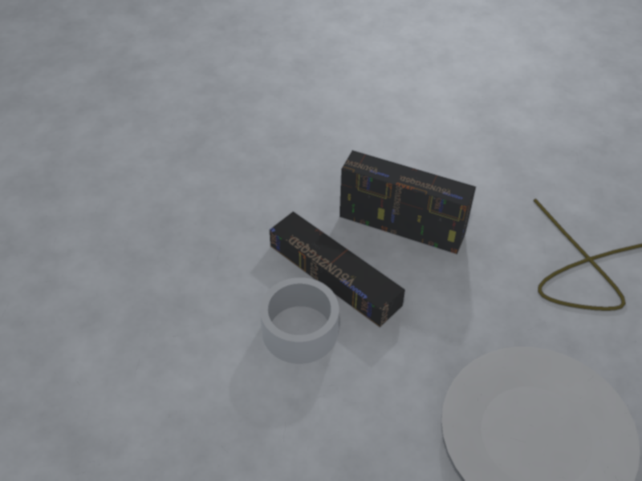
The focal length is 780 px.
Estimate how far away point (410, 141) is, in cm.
119.9
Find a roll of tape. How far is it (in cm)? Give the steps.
Position in the image: (295, 298)
Edges: (299, 277), (299, 363)
Span in pixels = 363 - 277 = 86 px
Real span ≈ 10.5 cm
Distance from the camera = focal length * real span / span in pixels = 780 * 10.5 / 86 = 95.2 cm
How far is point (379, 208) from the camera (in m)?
1.049
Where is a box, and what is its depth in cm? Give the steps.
Position in the image: (337, 268)
Edges: (276, 223), (397, 311)
Span in pixels = sqrt((397 - 276)^2 + (311 - 223)^2) = 150 px
Real span ≈ 19.9 cm
Distance from the camera = focal length * real span / span in pixels = 780 * 19.9 / 150 = 103.5 cm
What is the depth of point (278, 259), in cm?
104.5
